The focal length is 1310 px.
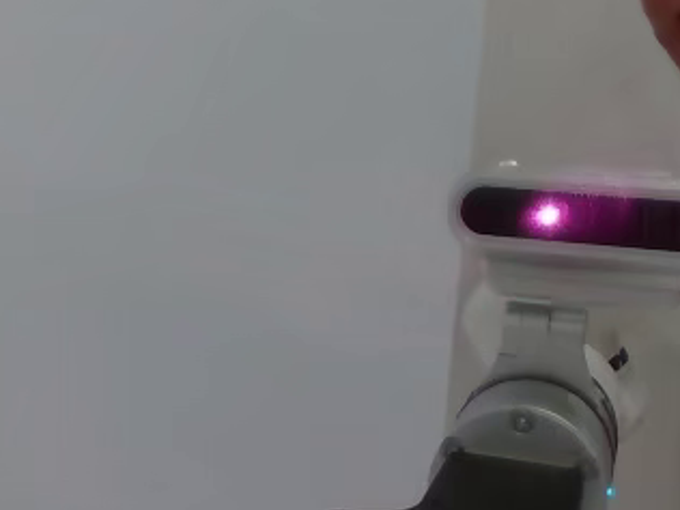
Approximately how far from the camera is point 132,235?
2.818 ft

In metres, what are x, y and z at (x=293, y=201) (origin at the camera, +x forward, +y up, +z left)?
(0.858, 0.035, 0.030)

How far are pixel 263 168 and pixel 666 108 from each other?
1082mm

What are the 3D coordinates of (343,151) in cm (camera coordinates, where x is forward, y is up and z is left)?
(85.7, 6.8, -0.2)

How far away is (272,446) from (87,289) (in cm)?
16.1

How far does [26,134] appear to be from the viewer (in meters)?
0.85

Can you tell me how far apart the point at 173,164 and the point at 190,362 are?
0.431 ft

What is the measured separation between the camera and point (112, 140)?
0.85 metres

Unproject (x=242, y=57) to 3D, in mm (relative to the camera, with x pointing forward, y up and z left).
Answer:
(854, 129, 64)

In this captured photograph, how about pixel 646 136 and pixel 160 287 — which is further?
pixel 646 136

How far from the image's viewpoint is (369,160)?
2.812 ft

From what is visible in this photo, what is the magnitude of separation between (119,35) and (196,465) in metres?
0.29

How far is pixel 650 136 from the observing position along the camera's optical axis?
1813mm

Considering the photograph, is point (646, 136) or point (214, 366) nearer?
point (214, 366)

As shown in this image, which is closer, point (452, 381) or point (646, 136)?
point (452, 381)

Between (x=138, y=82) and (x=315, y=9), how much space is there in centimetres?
12.4

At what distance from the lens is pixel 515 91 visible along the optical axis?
1.79 meters

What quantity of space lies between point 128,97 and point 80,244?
10.1 cm

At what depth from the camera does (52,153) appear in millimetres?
855

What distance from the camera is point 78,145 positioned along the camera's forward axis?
855mm

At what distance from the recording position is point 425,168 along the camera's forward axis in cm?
85.7
